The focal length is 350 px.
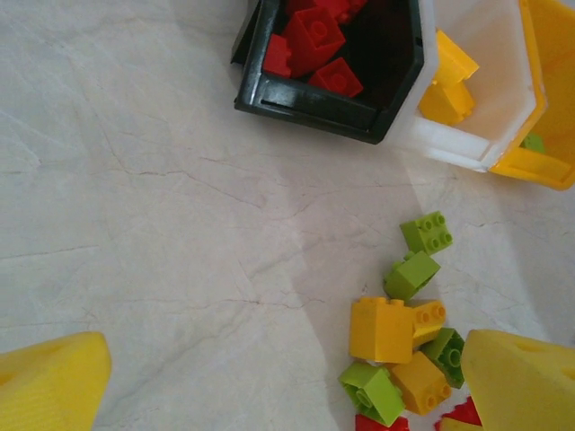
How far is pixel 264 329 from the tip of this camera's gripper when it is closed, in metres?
0.152

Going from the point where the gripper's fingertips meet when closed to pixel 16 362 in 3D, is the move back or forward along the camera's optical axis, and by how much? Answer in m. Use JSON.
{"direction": "back", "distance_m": 0.020}

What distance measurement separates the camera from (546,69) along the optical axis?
39.5 cm

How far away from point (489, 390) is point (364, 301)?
0.596 ft

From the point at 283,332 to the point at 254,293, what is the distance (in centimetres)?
3.4

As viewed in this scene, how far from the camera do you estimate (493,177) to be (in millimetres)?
373

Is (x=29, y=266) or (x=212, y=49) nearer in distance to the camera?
(x=29, y=266)

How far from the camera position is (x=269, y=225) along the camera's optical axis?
10.11 inches

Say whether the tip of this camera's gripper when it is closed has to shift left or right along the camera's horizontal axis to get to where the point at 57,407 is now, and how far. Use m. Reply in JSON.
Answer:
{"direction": "left", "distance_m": 0.048}

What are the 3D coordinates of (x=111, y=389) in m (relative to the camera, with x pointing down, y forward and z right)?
(0.097, 0.196, -0.096)

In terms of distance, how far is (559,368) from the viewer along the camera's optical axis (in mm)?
68

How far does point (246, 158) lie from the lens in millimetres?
262

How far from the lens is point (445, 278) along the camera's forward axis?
31.3cm

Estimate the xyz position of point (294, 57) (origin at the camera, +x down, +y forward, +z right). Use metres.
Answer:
(-0.123, 0.270, 0.009)

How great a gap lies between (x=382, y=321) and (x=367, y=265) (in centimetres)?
5.4

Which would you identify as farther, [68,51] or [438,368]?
[438,368]

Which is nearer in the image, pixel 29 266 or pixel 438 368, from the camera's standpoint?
pixel 29 266

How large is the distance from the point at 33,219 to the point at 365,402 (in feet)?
0.783

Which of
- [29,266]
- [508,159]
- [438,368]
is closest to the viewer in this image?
[29,266]

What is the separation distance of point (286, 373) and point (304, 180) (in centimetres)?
14.0

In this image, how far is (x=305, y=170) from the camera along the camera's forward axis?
28.0 cm

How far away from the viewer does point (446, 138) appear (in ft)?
0.962

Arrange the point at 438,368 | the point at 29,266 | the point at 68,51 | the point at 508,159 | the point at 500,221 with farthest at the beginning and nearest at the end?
the point at 500,221 > the point at 508,159 > the point at 438,368 > the point at 68,51 > the point at 29,266

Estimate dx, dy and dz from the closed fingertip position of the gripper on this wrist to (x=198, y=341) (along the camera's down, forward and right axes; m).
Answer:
(0.043, 0.127, -0.053)

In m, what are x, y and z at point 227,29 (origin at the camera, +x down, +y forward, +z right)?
(-0.150, 0.280, -0.044)

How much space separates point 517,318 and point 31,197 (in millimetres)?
412

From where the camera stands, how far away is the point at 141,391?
20.2 centimetres
